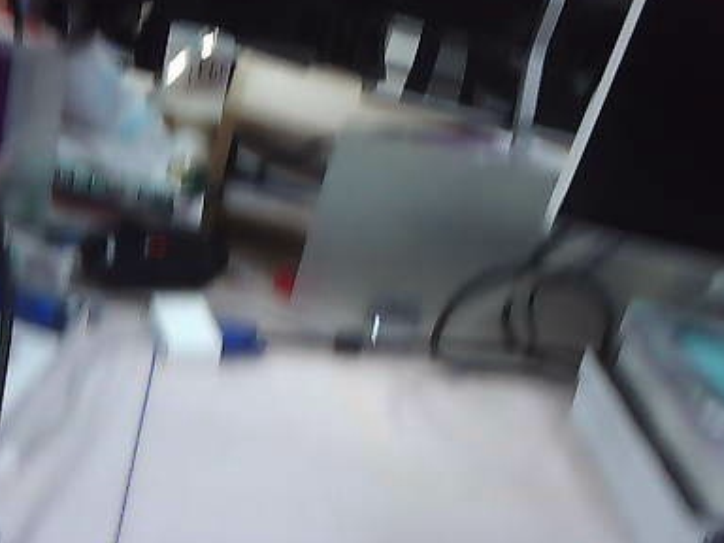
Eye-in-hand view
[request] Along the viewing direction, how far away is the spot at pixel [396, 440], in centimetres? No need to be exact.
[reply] Around 57 cm.
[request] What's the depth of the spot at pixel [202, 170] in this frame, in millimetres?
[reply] 716 mm or so.
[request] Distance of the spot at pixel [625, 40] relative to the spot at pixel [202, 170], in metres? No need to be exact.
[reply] Roughly 0.37 m.
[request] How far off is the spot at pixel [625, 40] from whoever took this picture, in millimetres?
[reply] Close to 461 mm.
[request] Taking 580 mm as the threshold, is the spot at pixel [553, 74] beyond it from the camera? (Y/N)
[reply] Y.
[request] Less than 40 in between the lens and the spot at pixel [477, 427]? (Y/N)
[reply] Y.
